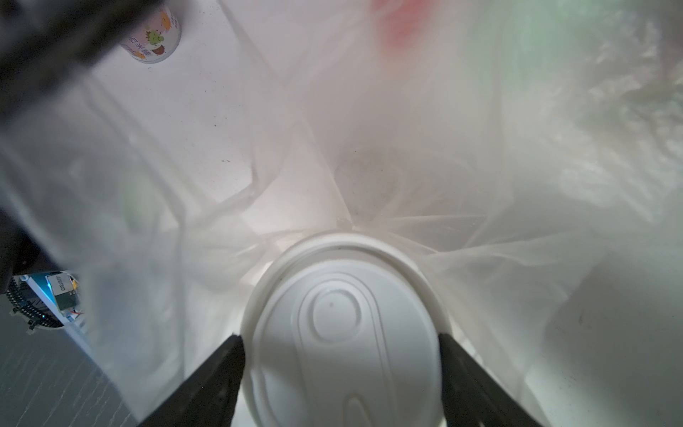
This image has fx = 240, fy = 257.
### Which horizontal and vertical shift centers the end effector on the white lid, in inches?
0.1 to the right, 0.3 down

